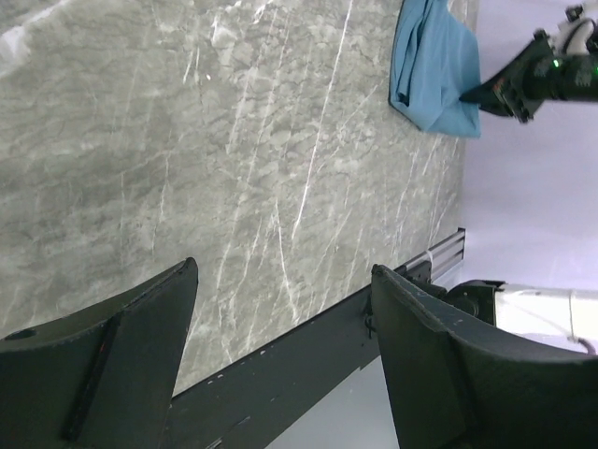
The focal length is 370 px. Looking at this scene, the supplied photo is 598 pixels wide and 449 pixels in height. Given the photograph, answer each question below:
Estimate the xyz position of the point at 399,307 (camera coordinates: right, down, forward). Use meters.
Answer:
(0.030, 0.024, 0.109)

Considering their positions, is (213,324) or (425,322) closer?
(425,322)

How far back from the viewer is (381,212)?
511 millimetres

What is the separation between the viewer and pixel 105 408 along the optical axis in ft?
0.263

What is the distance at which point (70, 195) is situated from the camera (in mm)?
223

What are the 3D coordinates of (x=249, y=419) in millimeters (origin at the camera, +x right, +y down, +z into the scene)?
(-49, 196, 370)

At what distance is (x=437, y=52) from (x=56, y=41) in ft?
1.571

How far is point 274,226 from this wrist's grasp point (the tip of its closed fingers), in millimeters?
211

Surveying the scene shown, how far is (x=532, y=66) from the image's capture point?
1.548ft

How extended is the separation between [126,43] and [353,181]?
0.937ft

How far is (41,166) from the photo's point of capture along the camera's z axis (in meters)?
0.210

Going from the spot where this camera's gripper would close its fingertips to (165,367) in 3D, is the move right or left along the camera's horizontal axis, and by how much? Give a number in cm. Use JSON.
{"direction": "left", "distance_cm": 3.6}

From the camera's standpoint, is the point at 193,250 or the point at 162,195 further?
the point at 193,250

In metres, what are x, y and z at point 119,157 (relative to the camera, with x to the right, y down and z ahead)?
(-0.118, -0.046, 0.241)

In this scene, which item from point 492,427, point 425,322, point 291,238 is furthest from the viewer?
point 291,238

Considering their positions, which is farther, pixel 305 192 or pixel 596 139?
pixel 596 139

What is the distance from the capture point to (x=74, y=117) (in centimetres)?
21.8

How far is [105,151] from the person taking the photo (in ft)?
0.768

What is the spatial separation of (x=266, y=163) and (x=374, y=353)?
0.362 metres

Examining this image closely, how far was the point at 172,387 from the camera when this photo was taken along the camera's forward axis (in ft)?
0.403

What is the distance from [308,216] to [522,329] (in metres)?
0.310

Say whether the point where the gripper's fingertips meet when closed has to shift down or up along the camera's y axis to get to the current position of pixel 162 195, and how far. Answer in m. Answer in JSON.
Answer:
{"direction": "up", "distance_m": 0.041}

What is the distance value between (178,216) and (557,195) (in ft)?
2.239

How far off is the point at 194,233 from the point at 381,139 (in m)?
0.293

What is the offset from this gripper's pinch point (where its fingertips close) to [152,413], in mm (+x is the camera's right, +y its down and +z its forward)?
(-37, 37, -43)

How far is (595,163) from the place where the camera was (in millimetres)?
614

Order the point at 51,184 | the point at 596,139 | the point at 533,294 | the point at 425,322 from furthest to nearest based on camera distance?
the point at 596,139 → the point at 533,294 → the point at 51,184 → the point at 425,322
